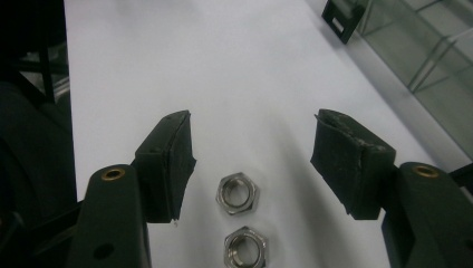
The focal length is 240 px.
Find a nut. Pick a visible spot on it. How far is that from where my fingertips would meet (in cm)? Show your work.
Where the fingertips would meet: pixel (255, 148), depth ≈ 11.2 cm
Nut: pixel (245, 235), depth ≈ 11.6 cm
Ahead = object depth − fingertip depth = 11.6 − 11.2 = 0.4 cm
Right of the fingertips ≈ -0.4 cm
Down from the fingertips ≈ 4.2 cm
Straight-line distance = √(ahead² + right² + down²) = √(0.4² + (-0.4)² + 4.2²) = 4.2 cm
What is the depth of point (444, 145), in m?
0.120
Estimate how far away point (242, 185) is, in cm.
13.6
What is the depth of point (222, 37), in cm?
18.6
